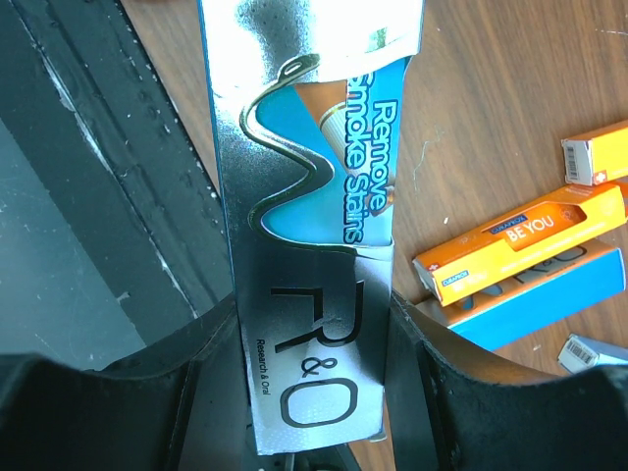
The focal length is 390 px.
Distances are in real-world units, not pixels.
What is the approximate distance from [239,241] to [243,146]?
0.02 m

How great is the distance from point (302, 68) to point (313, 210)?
3.3cm

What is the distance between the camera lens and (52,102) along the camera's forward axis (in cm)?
26.7

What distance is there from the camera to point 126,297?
0.31 metres

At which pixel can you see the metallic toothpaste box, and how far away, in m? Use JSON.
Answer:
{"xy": [295, 177], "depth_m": 0.092}

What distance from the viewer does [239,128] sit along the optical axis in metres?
0.09

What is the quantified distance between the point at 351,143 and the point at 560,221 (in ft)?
0.93

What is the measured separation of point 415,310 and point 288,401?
4.8cm

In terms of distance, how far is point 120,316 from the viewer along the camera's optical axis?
315 mm

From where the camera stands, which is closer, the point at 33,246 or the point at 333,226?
the point at 333,226

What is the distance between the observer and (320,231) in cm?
9.9

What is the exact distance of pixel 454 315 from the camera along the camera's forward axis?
303 mm

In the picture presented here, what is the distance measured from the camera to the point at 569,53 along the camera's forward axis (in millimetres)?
296

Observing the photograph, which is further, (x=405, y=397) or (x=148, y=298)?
(x=148, y=298)

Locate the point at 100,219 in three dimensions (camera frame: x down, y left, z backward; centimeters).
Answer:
(-1.7, 16.9, -29.2)

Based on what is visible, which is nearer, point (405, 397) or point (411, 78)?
point (405, 397)

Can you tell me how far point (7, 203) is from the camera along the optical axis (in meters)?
0.28

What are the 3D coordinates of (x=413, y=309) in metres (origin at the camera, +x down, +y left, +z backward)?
(0.019, -0.026, -0.109)
